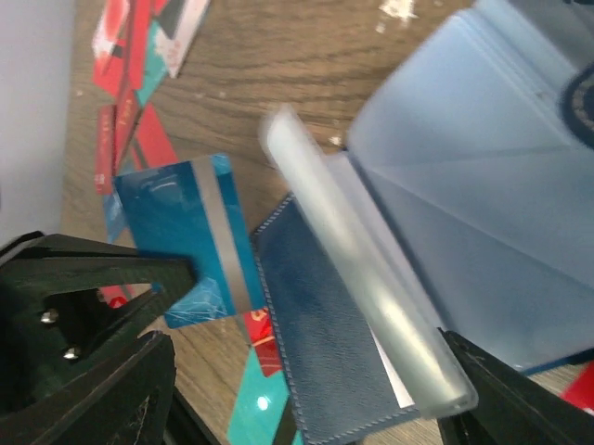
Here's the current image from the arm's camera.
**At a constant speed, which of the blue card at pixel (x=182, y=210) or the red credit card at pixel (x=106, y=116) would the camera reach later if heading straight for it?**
the red credit card

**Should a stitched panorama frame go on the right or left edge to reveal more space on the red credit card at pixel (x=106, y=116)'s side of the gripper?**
left

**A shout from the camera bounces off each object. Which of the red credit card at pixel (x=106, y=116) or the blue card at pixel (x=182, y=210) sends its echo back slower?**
the red credit card

